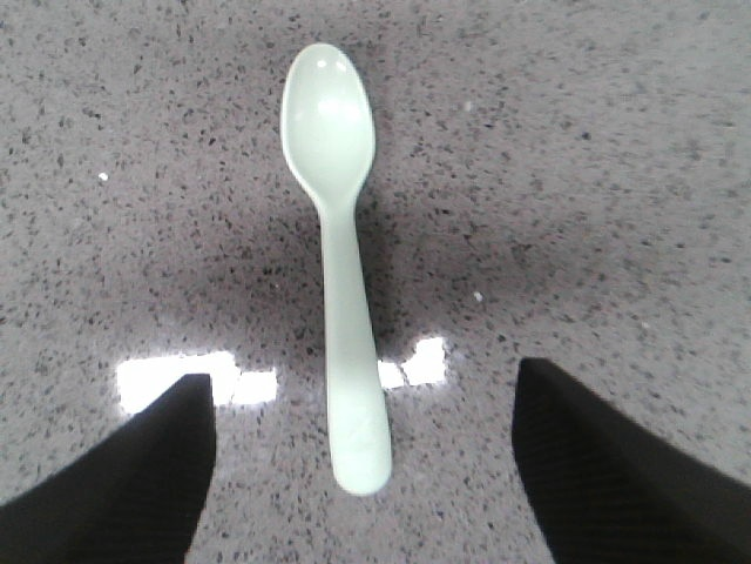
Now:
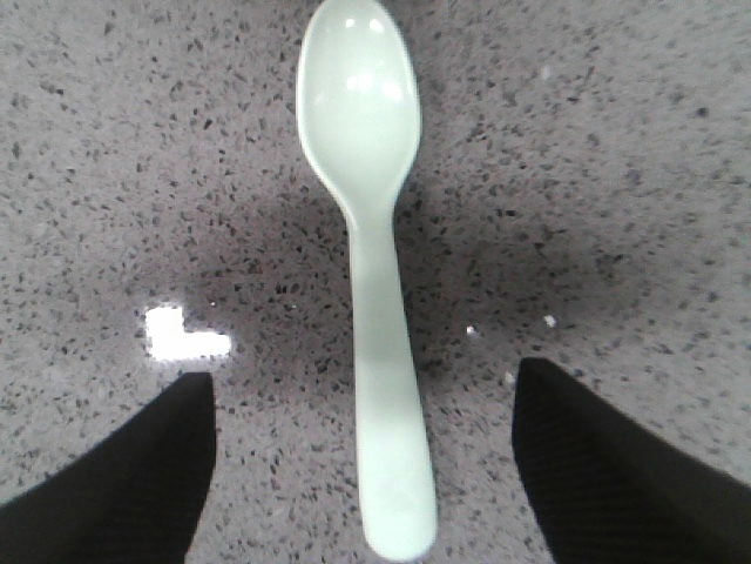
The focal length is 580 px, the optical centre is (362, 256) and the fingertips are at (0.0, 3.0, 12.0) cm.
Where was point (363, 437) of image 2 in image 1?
[331, 390]
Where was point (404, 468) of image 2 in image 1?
[364, 415]
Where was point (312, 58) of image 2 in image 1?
[293, 90]
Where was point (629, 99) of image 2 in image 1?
[531, 126]
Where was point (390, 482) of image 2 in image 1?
[353, 427]
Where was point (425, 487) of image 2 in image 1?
[381, 431]
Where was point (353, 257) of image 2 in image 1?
[324, 243]
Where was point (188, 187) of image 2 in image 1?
[195, 190]
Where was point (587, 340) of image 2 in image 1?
[506, 311]
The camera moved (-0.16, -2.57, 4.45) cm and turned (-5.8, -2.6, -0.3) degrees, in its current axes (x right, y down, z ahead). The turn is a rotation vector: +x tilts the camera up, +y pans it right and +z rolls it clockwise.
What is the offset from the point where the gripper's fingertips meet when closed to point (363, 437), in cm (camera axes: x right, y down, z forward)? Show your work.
Match in image 1: (331, 390)
Lens distortion: small
With the camera's turn undone = (331, 390) rotated by (5.8, 2.6, 0.3) degrees = (357, 329)
Parallax in y = 329 - 437 = -108 px
Pixels from centre = 329 - 256 = 73 px
Depth = (focal length * move down - pixels from centre * move ahead) / parallax = (580 * (-2.57) - 73 * 4.45) / (-108) = (-1490.6 - 324.85) / (-108) = -1815.45 / (-108) = 16.8 cm
Right of the camera = (x - centre x) * depth / focal length = (363 - 362) * 16.8 / 580 = 0.0 cm
Down from the camera = (y - centre y) * depth / focal length = (437 - 256) * 16.8 / 580 = 5.2 cm
Offset = (right, down, depth) - fingertips = (0.0, 5.2, 16.8) - (0.0, 3.0, 12.0) = (0.0, 2.2, 4.8) cm
Is that point where the fingertips would close? no
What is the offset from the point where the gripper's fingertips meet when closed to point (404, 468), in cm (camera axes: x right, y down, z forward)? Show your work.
Match in image 1: (364, 415)
Lens distortion: small
With the camera's turn undone = (364, 415) rotated by (5.8, 2.6, 0.3) degrees = (389, 354)
Parallax in y = 354 - 468 = -114 px
Pixels from centre = 354 - 256 = 98 px
Depth = (focal length * move down - pixels from centre * move ahead) / parallax = (580 * (-2.57) - 98 * 4.45) / (-114) = (-1490.6 - 436.1) / (-114) = -1926.7 / (-114) = 16.9 cm
Right of the camera = (x - centre x) * depth / focal length = (404 - 362) * 16.9 / 580 = 1.2 cm
Down from the camera = (y - centre y) * depth / focal length = (468 - 256) * 16.9 / 580 = 6.2 cm
Offset = (right, down, depth) - fingertips = (1.2, 6.2, 16.9) - (0.0, 3.0, 12.0) = (1.2, 3.2, 4.9) cm
Is that point where the fingertips would close? no
